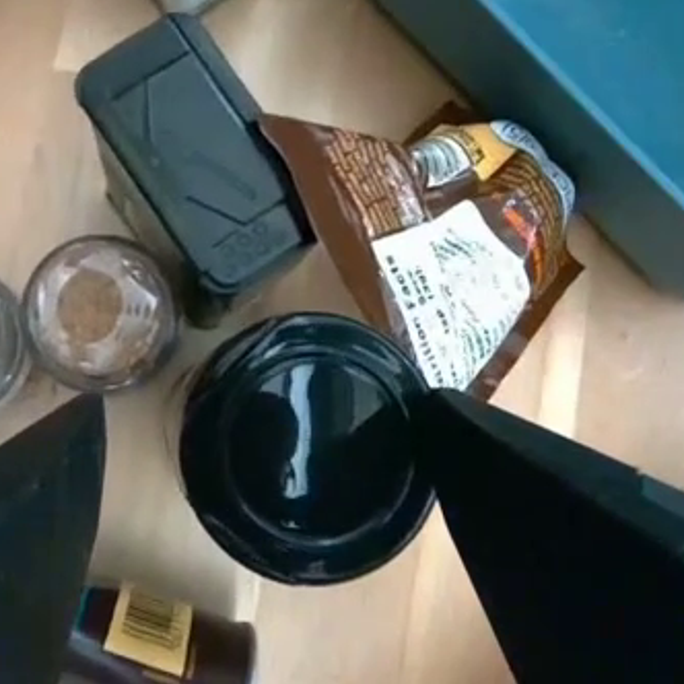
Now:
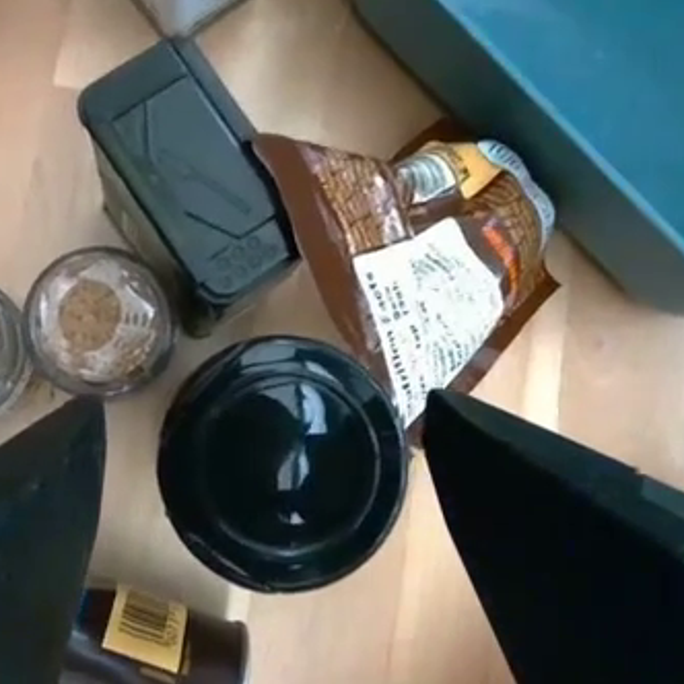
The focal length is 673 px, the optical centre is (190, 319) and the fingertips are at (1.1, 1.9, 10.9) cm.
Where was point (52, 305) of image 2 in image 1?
[51, 296]
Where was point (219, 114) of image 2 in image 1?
[223, 93]
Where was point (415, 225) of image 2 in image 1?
[432, 209]
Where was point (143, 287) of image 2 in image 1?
[145, 276]
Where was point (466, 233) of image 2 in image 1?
[485, 216]
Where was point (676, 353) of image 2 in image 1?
out of view
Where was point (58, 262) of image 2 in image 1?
[58, 251]
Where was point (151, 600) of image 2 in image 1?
[155, 601]
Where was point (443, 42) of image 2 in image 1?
[460, 17]
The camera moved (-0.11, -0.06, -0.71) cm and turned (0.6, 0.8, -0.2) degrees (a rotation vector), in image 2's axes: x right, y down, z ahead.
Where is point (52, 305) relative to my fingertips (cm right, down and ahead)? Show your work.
In image 1: (51, 296)
Lens distortion: small
Without the rotation = (51, 296) rotated by (-0.6, -0.8, 0.2) degrees = (41, 302)
Disparity in x = 41 - 52 = -11 px
Pixels from centre = 41 - 190 = -149 px
Depth = (focal length × move right - pixels from centre × move ahead) / disparity = (673 × (-0.11) - (-149) × (-0.71)) / (-11) = (-74.03 - 105.79) / (-11) = -179.82 / (-11) = 16.3 cm
Right of the camera = (x - centre x) × depth / focal length = (52 - 190) × 16.3 / 673 = -3.3 cm
Down from the camera = (y - centre y) × depth / focal length = (305 - 319) × 16.3 / 673 = -0.3 cm
From the fingertips = (right, down, depth) - fingertips = (-3.3, -0.3, 16.3) - (1.1, 1.9, 10.9) = (-4.4, -2.2, 5.4) cm
Between the fingers? no
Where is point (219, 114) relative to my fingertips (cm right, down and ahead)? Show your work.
In image 1: (223, 93)
Lens distortion: small
Without the rotation = (223, 93) rotated by (-0.6, -0.8, 0.2) degrees = (214, 101)
Disparity in y = 101 - 114 = -13 px
Pixels from centre = 101 - 319 = -218 px
Depth = (focal length × move down - pixels from centre × move ahead) / disparity = (673 × (-0.06) - (-218) × (-0.71)) / (-13) = (-40.38 - 154.78) / (-13) = -195.16 / (-13) = 15.0 cm
Right of the camera = (x - centre x) × depth / focal length = (219 - 190) × 15.0 / 673 = 0.6 cm
Down from the camera = (y - centre y) × depth / focal length = (114 - 319) × 15.0 / 673 = -4.6 cm
From the fingertips = (right, down, depth) - fingertips = (0.6, -4.6, 15.0) - (1.1, 1.9, 10.9) = (-0.5, -6.5, 4.1) cm
Between the fingers? no
